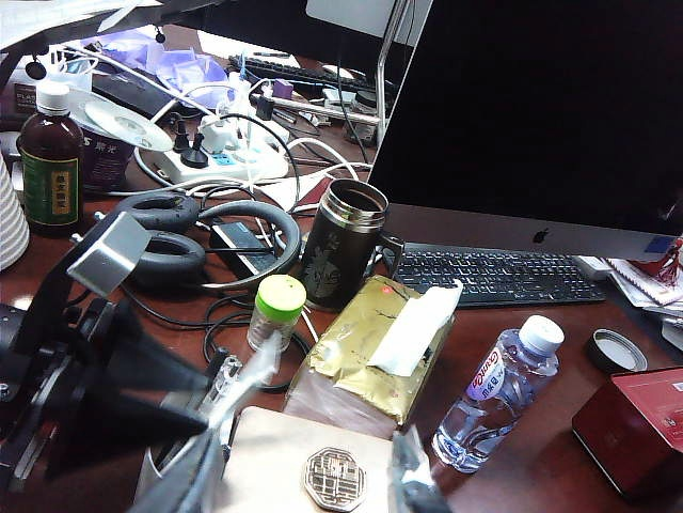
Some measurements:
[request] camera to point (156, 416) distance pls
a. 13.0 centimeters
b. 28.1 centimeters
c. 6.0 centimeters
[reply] b
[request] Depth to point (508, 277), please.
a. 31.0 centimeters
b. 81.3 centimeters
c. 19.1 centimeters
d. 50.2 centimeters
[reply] b
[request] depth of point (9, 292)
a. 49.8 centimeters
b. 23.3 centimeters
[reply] a
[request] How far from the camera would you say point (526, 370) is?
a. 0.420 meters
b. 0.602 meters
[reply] a
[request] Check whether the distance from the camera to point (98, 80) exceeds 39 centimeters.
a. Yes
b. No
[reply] a
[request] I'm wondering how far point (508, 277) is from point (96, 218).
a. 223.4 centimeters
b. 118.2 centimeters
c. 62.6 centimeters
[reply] c
